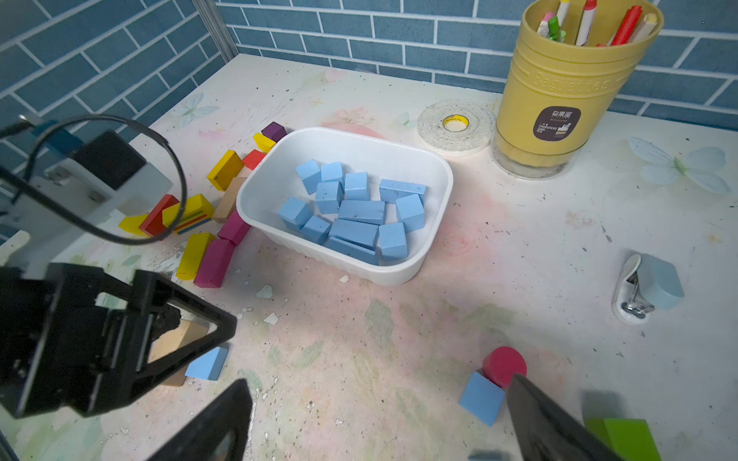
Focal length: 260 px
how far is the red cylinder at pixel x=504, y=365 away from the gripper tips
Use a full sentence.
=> The distance from the fingertips to the red cylinder at pixel x=504, y=365 is 0.183 m.
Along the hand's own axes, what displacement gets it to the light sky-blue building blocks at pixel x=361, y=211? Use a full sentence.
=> The hand-frame displacement from the fingertips to the light sky-blue building blocks at pixel x=361, y=211 is 0.017 m left, 0.038 m down and 0.265 m forward.
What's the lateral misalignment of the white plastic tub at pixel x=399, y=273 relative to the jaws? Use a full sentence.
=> Relative to the jaws, the side-to-side position of the white plastic tub at pixel x=399, y=273 is 0.024 m right.
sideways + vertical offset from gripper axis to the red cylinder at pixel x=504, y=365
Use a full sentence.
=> Aligning the claw with the red cylinder at pixel x=504, y=365 in gripper coordinates takes 0.114 m right and 0.106 m down.
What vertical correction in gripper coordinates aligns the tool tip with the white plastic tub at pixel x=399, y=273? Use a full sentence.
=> For the arm to point straight at the white plastic tub at pixel x=399, y=273, its up/down shift in gripper coordinates is 0.055 m down.
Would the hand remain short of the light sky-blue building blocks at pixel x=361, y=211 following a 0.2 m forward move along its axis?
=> Yes
